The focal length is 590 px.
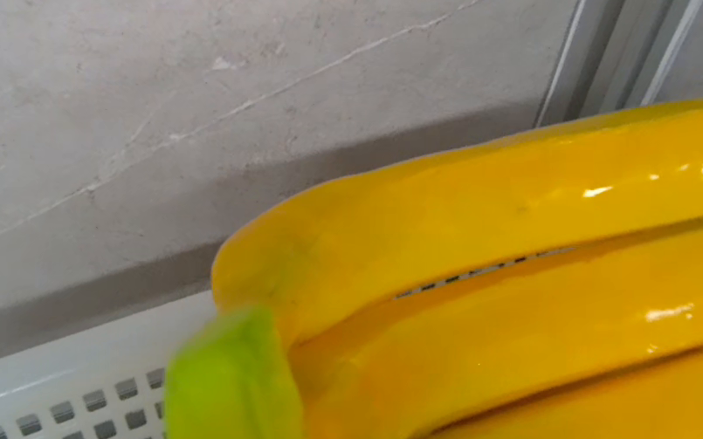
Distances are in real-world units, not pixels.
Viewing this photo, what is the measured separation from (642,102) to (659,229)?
0.21 m

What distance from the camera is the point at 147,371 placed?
18.7 centimetres

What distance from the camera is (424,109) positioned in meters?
0.29

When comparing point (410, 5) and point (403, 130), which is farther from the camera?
point (403, 130)

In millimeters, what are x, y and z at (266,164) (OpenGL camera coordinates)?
(-41, 24, -269)

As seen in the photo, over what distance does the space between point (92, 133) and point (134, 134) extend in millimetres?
16

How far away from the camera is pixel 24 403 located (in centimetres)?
17.3

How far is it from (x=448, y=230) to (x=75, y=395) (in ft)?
0.43

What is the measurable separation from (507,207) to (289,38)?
140 mm

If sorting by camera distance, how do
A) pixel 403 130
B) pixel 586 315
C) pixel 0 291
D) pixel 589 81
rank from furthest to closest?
pixel 589 81 > pixel 403 130 > pixel 0 291 > pixel 586 315

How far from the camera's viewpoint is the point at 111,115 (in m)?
0.22

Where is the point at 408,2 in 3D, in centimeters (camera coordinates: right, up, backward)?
(2.3, 8.6, -25.0)

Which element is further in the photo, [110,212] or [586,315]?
[110,212]

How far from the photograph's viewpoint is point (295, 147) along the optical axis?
271 millimetres

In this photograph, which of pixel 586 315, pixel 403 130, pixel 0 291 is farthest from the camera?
pixel 403 130

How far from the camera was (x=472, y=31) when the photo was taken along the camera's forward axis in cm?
27.7

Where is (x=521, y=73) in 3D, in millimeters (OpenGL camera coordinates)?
(84, 70, -308)

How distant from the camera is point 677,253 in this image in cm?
13.9

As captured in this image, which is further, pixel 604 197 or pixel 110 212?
pixel 110 212

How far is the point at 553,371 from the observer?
124mm

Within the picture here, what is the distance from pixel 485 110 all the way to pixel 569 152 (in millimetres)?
189

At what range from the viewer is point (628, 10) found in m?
0.30

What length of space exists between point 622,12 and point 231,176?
20.5 centimetres
